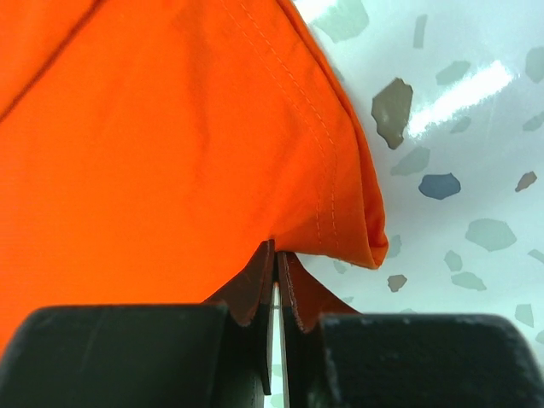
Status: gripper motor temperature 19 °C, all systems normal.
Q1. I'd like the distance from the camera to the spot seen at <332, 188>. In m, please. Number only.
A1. 0.147

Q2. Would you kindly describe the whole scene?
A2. A bright orange piece of fabric with visible stitching covers much of the left and centre of the view. Two dark gripper fingers meet at its lower edge, and beneath it is a glossy white surface with scattered grey, green and brown speckles. A bright reflection of light shows on the surface at the upper right.

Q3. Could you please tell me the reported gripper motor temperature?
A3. The reported gripper motor temperature is 19 °C.

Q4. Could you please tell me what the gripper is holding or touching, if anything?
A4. The edge of an orange cloth

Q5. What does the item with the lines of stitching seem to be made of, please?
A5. It seems to be made of a soft woven or knitted fabric.

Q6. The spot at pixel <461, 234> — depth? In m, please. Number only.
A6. 0.144

